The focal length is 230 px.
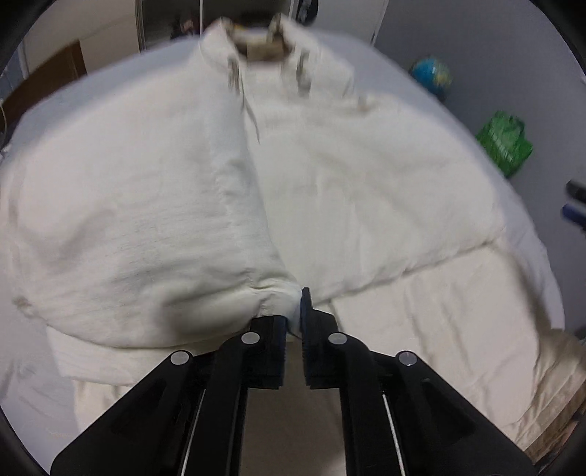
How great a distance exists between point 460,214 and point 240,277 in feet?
0.809

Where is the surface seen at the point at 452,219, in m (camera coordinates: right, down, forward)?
(0.178, -0.023, 0.205)

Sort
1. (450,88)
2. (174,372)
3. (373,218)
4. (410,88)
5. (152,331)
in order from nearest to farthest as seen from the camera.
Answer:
(174,372), (152,331), (373,218), (410,88), (450,88)

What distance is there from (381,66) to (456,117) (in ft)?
3.438

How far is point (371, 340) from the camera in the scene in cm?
14.2

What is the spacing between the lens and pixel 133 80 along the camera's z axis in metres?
0.333

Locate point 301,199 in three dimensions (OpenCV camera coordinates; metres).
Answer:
(0.007, -0.034, 0.191)

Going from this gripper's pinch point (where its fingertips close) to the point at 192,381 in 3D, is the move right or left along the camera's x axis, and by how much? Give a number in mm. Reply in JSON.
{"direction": "left", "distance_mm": 33}

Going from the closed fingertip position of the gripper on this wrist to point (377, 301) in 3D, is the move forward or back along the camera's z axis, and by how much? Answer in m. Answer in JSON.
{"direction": "forward", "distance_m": 0.028}

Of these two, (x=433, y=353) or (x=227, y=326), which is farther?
(x=433, y=353)

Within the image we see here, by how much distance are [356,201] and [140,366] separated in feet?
0.706

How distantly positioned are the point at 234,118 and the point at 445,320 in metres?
0.291

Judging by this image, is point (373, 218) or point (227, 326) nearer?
point (227, 326)

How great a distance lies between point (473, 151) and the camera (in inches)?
13.62

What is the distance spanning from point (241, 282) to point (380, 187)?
170 mm

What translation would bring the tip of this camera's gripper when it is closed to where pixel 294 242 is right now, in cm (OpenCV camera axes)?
(0.2, -3.2, 4.0)

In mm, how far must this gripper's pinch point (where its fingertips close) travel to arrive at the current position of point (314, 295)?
30

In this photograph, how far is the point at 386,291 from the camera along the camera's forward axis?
162 mm

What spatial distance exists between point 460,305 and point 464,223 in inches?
4.05

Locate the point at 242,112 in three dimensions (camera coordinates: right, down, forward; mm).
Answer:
(-57, -145, 223)

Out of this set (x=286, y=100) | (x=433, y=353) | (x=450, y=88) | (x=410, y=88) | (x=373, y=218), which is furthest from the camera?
(x=450, y=88)

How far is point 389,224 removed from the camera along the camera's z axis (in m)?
0.192

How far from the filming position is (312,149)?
0.222 metres

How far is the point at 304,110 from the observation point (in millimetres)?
242

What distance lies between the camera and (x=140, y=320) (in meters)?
0.099

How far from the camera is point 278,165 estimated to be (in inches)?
8.20

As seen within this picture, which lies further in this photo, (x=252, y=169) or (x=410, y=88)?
(x=410, y=88)
